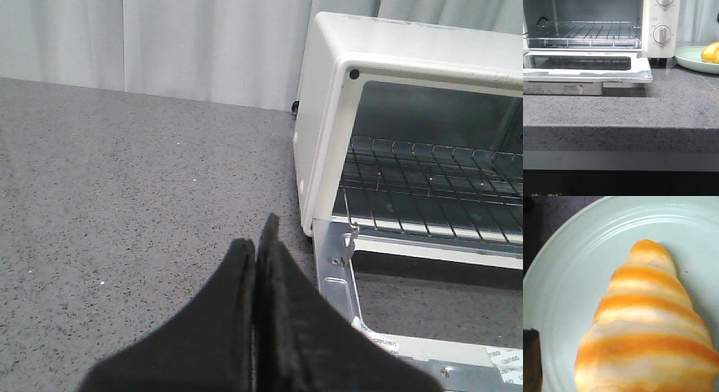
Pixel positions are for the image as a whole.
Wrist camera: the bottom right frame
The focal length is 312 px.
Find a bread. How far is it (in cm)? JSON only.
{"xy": [647, 342], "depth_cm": 15.5}
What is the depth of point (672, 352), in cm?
15.1
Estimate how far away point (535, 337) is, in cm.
11.0
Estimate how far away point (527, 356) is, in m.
0.10
